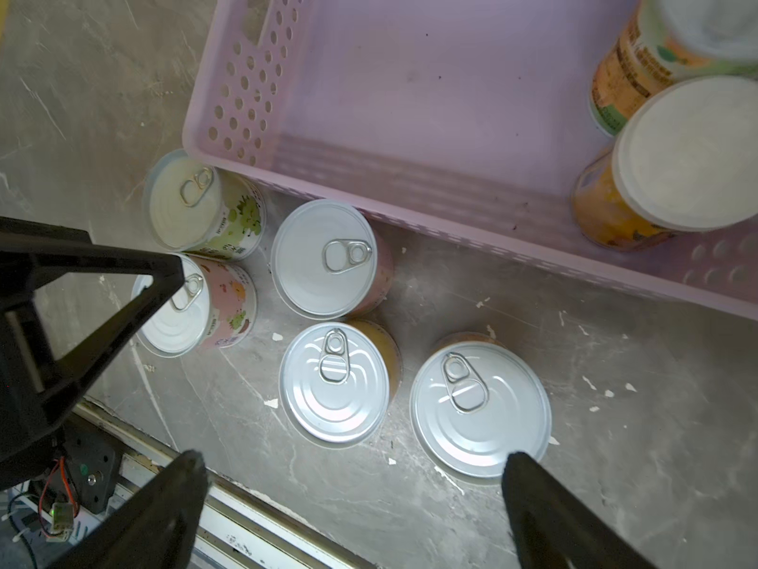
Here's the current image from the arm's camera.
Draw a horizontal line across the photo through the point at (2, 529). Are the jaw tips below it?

No.

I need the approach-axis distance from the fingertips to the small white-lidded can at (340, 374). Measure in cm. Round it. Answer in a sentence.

To be level with the small white-lidded can at (340, 374), the gripper must still advance 10 cm.

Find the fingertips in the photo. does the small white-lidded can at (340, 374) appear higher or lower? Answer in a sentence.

In the photo, the small white-lidded can at (340, 374) appears higher than the fingertips.

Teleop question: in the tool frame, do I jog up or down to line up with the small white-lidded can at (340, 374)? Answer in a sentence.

In the gripper's frame, the vertical direction toward the small white-lidded can at (340, 374) is down.

